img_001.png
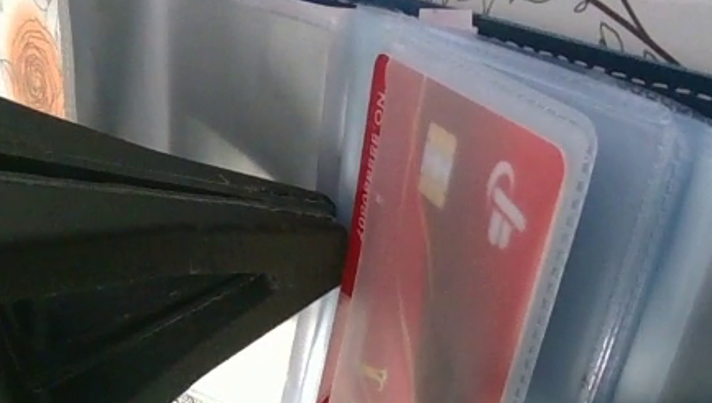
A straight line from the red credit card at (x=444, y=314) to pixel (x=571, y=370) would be 0.02 m long.
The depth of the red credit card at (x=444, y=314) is 0.11 m.
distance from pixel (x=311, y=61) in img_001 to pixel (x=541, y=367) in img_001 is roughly 0.07 m
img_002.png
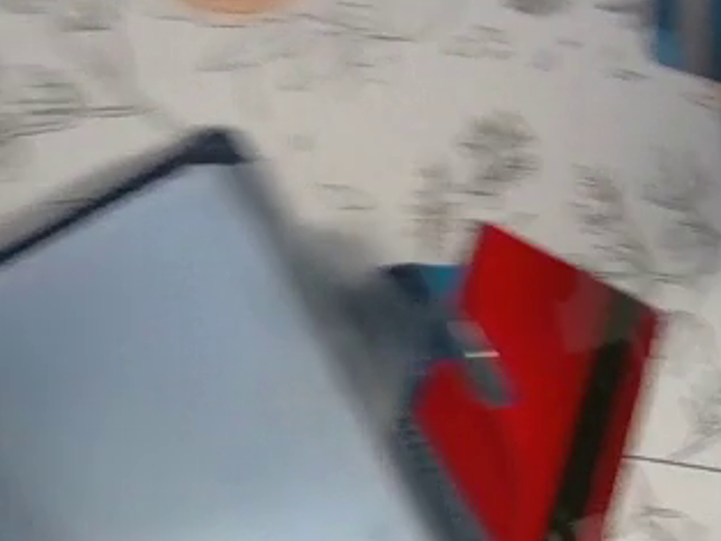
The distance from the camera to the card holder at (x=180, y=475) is 0.17 m.
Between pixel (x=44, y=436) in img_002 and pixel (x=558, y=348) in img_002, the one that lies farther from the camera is pixel (x=558, y=348) in img_002.
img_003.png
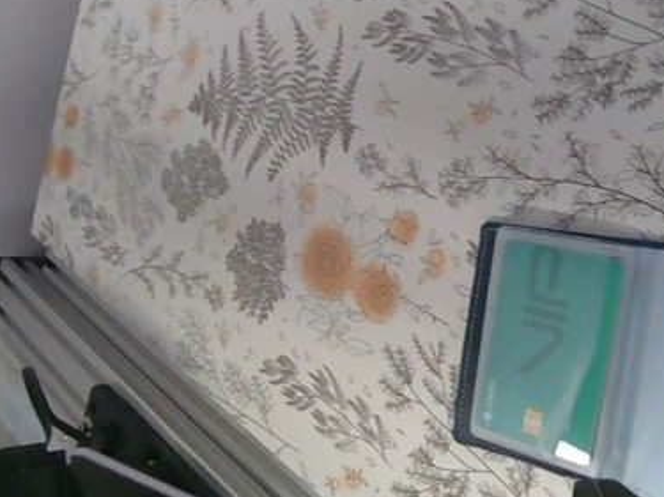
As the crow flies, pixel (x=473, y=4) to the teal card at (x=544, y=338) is 0.16 m.
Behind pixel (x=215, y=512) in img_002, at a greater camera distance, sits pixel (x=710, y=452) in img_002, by 0.07 m.
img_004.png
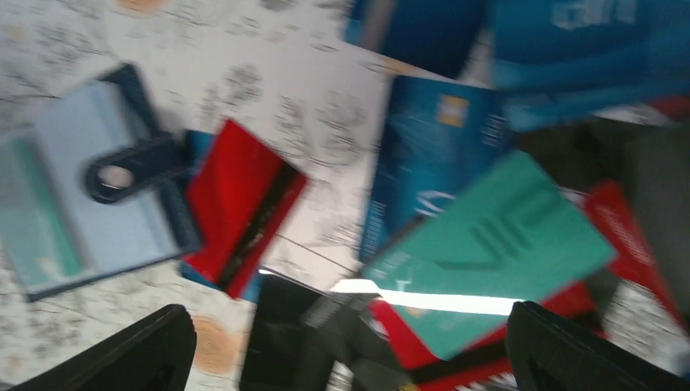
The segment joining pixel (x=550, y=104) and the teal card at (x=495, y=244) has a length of 0.06 m.
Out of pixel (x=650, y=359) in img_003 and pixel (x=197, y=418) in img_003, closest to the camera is pixel (x=650, y=359) in img_003.
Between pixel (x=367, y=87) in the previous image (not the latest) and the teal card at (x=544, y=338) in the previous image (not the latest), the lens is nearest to the teal card at (x=544, y=338) in the previous image (not the latest).
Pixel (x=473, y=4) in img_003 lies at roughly 0.36 m from the camera.
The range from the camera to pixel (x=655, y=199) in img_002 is 0.25 m.
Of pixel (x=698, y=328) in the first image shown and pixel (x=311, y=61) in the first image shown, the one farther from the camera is pixel (x=311, y=61) in the first image shown.
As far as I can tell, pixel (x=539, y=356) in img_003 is 0.32 m from the camera.
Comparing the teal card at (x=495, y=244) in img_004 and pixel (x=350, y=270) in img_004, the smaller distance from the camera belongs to the teal card at (x=495, y=244) in img_004.
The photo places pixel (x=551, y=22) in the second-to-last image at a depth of 0.33 m.
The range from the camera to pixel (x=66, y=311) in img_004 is 0.24 m.
